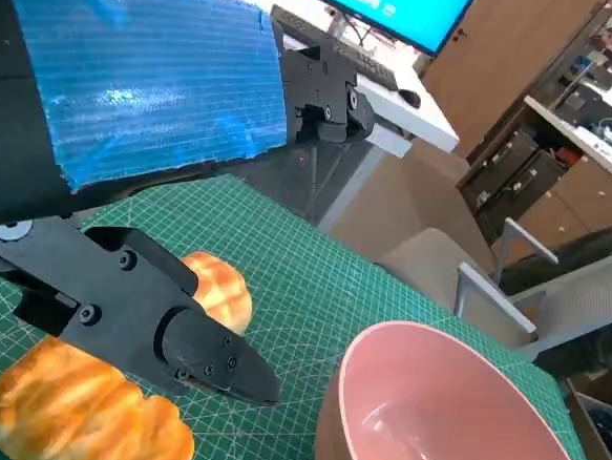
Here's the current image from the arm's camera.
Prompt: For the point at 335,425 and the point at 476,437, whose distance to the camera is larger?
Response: The point at 476,437.

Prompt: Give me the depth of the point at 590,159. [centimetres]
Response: 234.6cm.

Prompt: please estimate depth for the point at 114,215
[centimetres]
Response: 37.6cm.

